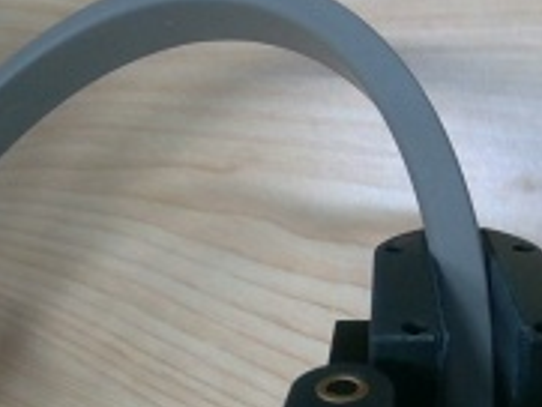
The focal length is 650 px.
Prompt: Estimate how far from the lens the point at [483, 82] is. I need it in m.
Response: The point at [483, 82] sits about 0.185 m away.

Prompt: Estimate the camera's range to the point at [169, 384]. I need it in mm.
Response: About 216 mm from the camera.

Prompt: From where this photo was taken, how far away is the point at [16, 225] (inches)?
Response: Close to 12.0 in.

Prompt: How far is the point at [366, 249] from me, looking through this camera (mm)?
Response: Its depth is about 188 mm.

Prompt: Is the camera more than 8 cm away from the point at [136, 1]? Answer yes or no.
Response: Yes

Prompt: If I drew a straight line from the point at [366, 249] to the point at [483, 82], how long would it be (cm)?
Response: I get 6.0 cm.

